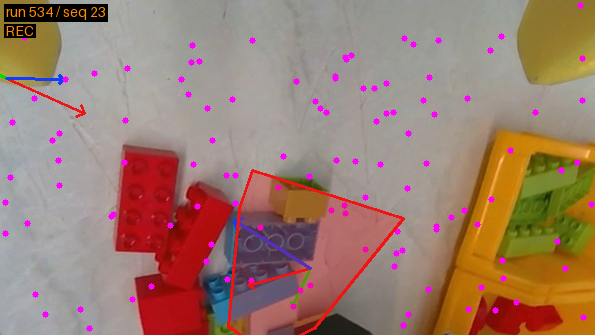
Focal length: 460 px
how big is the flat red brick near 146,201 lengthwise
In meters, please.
~0.065 meters

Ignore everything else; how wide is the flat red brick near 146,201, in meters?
~0.033 meters

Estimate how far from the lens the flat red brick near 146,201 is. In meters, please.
~0.281 meters

